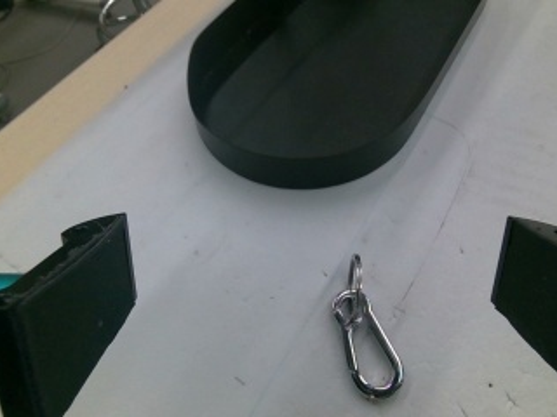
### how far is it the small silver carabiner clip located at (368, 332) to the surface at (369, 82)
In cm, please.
17.0 centimetres

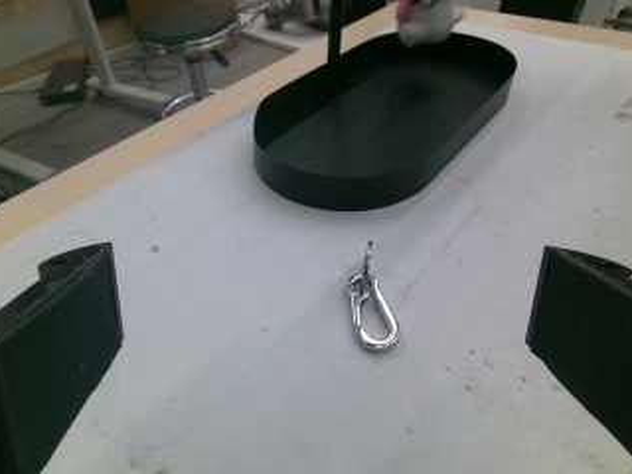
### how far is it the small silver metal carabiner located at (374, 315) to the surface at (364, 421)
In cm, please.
6.1 centimetres

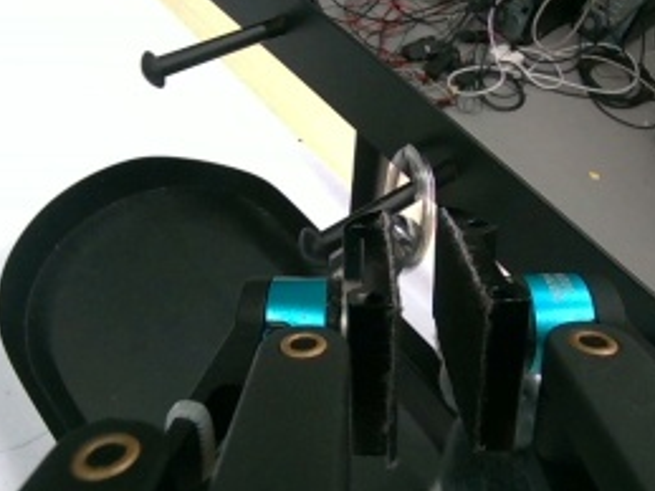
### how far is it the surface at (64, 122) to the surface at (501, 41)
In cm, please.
136.6 centimetres

